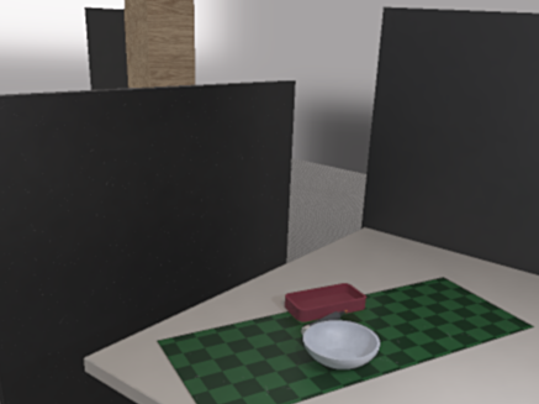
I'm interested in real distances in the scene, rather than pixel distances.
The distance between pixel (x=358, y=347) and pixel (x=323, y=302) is 18.4 cm.
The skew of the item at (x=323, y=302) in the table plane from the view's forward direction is 65°.
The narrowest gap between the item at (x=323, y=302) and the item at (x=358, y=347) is 7.4 cm.
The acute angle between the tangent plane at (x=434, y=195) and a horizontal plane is 90°.
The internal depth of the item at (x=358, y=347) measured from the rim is 3.5 cm.
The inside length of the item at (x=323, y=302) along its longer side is 14.1 cm.
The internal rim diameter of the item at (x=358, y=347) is 11.7 cm.
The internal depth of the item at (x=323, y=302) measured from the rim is 2.0 cm.
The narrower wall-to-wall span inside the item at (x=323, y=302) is 6.8 cm.
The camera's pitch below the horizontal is 17°.
